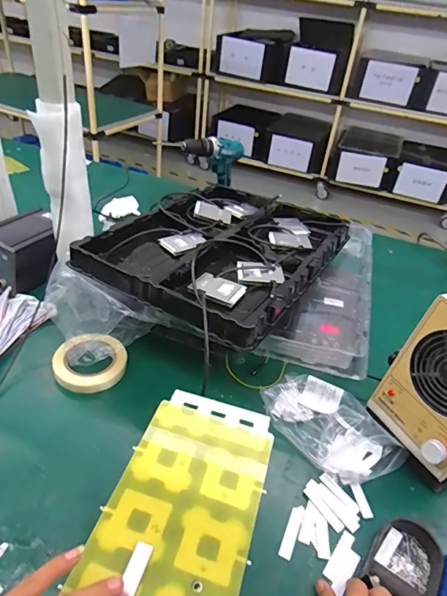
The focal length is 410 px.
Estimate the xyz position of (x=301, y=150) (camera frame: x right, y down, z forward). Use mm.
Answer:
(504, -960, 2720)

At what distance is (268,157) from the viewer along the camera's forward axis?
2772 millimetres

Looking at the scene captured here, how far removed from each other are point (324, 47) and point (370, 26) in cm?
26.4

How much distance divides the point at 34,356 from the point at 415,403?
0.600 m

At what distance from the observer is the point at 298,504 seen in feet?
1.804

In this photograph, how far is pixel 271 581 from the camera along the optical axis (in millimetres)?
475

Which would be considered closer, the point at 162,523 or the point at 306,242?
the point at 162,523

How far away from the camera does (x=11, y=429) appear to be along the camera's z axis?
59.3 centimetres

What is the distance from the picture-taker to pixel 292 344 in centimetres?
63.9

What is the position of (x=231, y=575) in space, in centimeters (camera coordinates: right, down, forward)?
(0.7, 23.9, 35.3)

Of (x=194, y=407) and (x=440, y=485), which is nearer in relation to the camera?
(x=194, y=407)

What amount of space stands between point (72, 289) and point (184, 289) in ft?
0.637

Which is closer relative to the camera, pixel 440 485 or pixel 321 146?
pixel 440 485

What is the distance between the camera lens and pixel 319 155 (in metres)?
2.708

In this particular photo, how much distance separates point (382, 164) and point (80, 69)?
179.3 centimetres

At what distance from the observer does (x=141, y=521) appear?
14.91 inches

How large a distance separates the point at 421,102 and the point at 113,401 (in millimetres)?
2548

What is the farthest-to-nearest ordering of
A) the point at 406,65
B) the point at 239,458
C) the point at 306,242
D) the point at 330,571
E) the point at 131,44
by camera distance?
the point at 406,65
the point at 131,44
the point at 306,242
the point at 330,571
the point at 239,458

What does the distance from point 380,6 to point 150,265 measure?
236.6cm

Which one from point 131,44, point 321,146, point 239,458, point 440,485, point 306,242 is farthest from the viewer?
point 321,146

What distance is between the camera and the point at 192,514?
1.281ft

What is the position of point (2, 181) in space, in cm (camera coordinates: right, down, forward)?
(-43.7, -22.9, 81.8)

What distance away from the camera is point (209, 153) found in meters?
1.072
